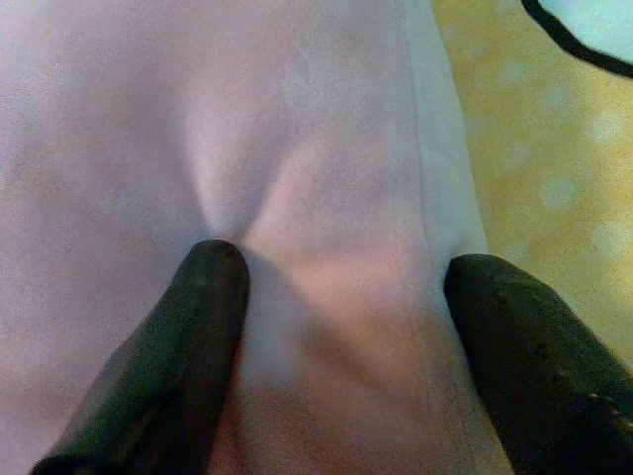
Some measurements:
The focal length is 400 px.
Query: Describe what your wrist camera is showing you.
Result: Your two dark gripper fingers are pressing into a pale pink fabric that fills most of the view. To the right is a yellow surface with pale dots, and a pale shape with a thick black outline shows in the top right corner. The picture is rather dim and grainy.
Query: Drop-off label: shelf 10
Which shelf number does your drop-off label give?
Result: Shelf 10.
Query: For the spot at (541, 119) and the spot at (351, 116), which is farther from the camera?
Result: The spot at (541, 119)
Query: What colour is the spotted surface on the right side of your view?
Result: Yellow, with paler dots.
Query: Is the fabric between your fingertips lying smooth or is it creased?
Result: It is creased, with folds spreading out from where your left fingertip presses in.
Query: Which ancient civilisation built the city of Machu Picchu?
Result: Machu Picchu was built by the Inca.
